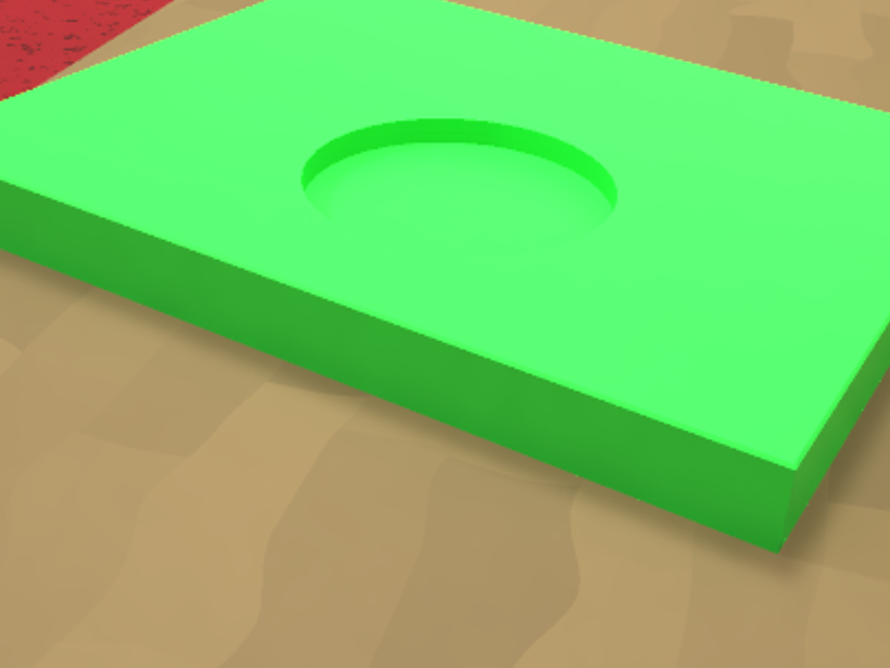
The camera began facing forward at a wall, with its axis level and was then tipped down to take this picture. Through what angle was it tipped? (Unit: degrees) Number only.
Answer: 32
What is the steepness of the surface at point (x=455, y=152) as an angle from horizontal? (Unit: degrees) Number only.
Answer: 2
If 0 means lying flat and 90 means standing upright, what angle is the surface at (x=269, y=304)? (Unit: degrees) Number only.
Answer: 90
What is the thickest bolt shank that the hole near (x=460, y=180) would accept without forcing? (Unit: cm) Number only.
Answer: 5.4
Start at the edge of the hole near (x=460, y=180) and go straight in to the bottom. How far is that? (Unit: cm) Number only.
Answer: 0.5
